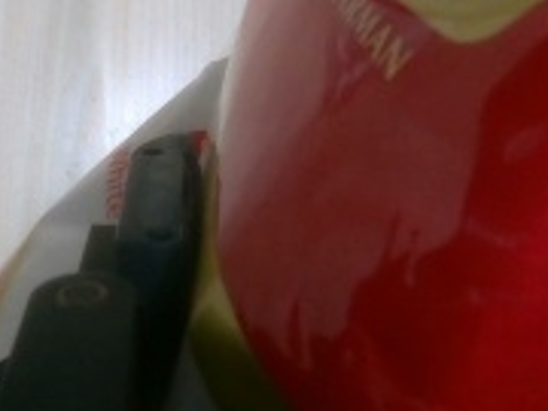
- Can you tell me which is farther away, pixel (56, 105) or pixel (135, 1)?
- pixel (135, 1)
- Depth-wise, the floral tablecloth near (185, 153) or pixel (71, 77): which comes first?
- no floral tablecloth visible
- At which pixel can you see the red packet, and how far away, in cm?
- (534, 162), 5.4 centimeters
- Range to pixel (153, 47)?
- 29.5 centimeters
